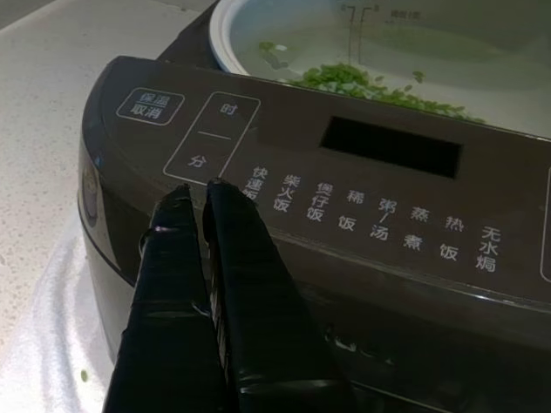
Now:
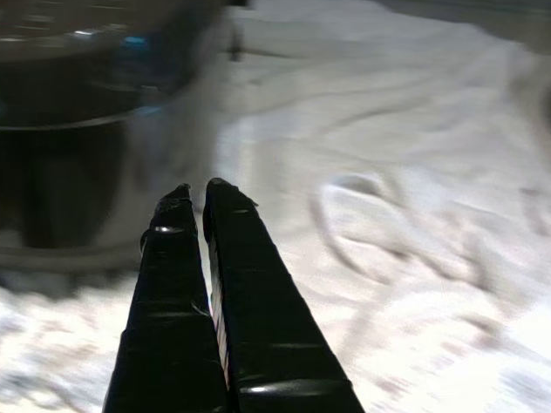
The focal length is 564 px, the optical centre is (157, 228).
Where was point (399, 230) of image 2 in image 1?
out of view
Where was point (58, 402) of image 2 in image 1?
out of view
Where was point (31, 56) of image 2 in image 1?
out of view
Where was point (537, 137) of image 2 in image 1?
out of view
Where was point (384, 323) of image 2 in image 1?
out of view
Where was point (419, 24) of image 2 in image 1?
out of view
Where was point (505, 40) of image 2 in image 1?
out of view
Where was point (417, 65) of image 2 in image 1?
out of view
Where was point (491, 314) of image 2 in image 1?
out of view
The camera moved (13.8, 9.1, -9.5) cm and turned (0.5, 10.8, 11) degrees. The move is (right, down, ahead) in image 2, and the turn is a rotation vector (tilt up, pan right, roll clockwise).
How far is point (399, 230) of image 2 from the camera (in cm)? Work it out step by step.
In image 1: out of view, so can't triangulate
Depth: about 40.0 cm
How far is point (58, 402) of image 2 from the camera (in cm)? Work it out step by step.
In image 1: out of view, so can't triangulate
Depth: about 33.8 cm
